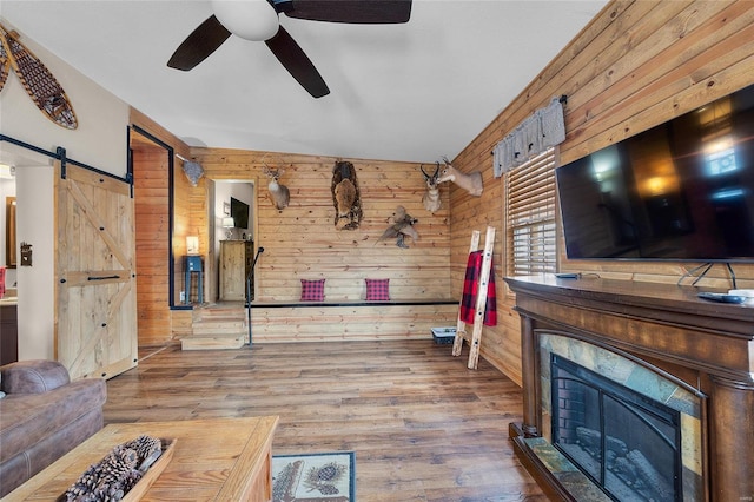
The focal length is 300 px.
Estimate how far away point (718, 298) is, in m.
0.894
